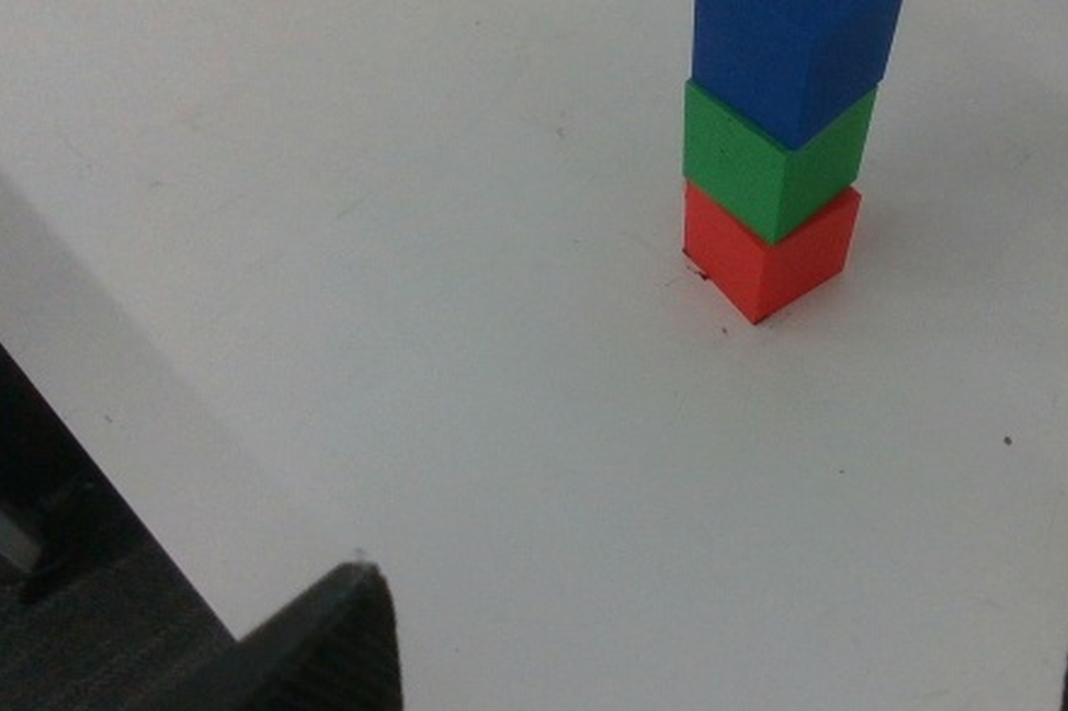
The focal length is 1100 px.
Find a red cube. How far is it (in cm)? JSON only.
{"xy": [773, 251], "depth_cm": 42.4}
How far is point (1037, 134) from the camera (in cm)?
52.1
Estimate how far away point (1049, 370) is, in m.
0.45
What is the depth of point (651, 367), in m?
0.45
